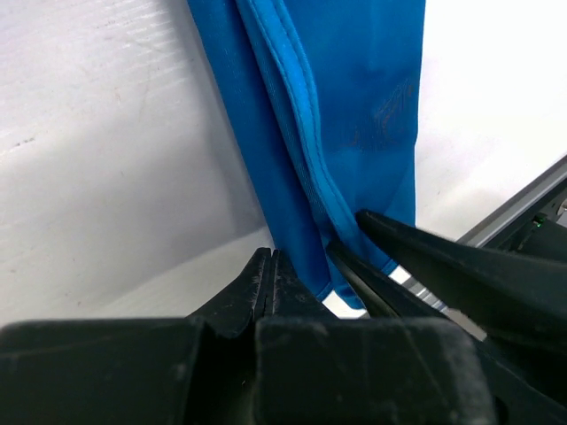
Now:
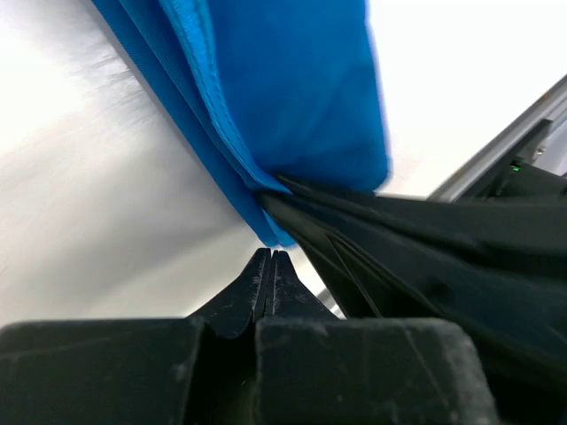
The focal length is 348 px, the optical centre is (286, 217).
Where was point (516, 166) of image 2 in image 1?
[539, 222]
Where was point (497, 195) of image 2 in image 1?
[518, 249]
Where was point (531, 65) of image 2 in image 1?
[548, 130]
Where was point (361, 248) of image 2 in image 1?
moved
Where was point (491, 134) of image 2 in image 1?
[509, 191]
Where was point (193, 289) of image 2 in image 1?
hidden
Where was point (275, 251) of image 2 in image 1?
on the gripper
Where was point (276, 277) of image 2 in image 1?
on the gripper
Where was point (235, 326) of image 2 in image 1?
on the gripper
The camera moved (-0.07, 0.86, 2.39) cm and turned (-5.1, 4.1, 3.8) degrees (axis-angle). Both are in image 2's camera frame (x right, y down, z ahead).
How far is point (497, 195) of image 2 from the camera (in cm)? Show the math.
Same point in image 1: (518, 249)
Lens distortion: small
With the camera's turn undone = (518, 249) rotated by (5.1, -4.1, -3.8) degrees = (484, 203)
Shift in x = 484 - 497 = -13 px
Pixels from centre = 484 - 286 = 198 px
Depth = (focal length * move right - pixels from centre * move ahead) / shift = (348 * (-0.07) - 198 * 2.39) / (-13) = (-24.36 - 473.22) / (-13) = -497.58 / (-13) = 38.3 cm
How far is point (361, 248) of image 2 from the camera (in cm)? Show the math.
Same point in image 1: it moved, so can't triangulate
Estimated depth ~ 11.6 cm
